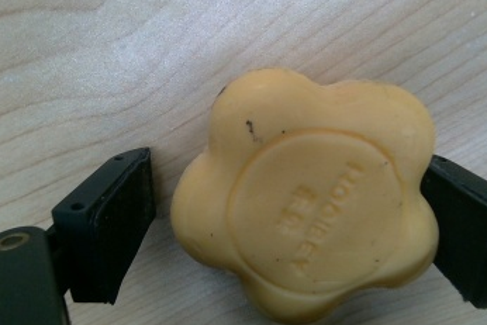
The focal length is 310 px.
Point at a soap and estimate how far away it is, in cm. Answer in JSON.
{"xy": [303, 213], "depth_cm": 5.9}
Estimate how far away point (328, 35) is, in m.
0.09
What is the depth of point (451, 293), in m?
0.11
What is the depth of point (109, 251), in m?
0.06
